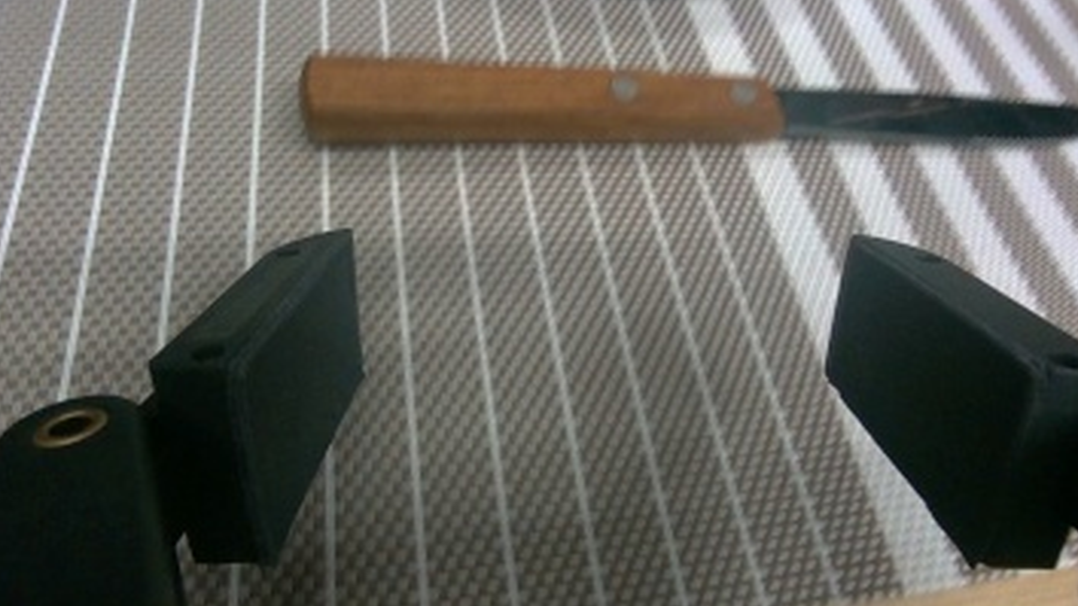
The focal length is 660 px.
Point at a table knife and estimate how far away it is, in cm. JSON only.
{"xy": [376, 102], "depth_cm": 12.2}
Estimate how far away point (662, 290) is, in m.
0.126
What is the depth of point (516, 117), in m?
0.130
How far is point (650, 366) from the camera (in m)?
0.118
